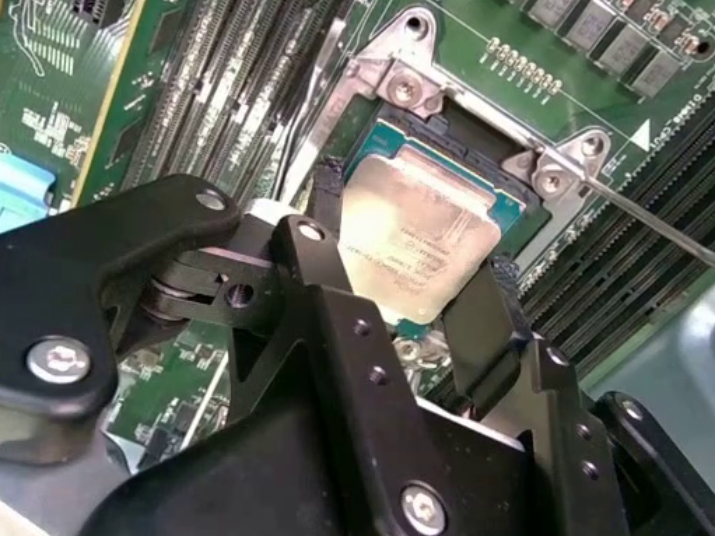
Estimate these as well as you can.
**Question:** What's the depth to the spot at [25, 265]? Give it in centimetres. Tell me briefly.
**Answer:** The spot at [25, 265] sits 7.1 centimetres from the camera.

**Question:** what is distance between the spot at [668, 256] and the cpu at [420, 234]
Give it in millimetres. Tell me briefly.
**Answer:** distance from the spot at [668, 256] to the cpu at [420, 234] is roughly 77 millimetres

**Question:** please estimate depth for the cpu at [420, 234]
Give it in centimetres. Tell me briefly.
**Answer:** The cpu at [420, 234] is at a depth of 14.5 centimetres.

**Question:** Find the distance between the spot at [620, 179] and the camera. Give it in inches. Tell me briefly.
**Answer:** From the lens, the spot at [620, 179] is about 6.0 inches away.

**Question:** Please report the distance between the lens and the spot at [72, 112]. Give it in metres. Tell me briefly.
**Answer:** The estimated depth of the spot at [72, 112] from the camera is 0.150 metres.

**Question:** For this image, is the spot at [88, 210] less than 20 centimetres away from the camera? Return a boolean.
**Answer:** true

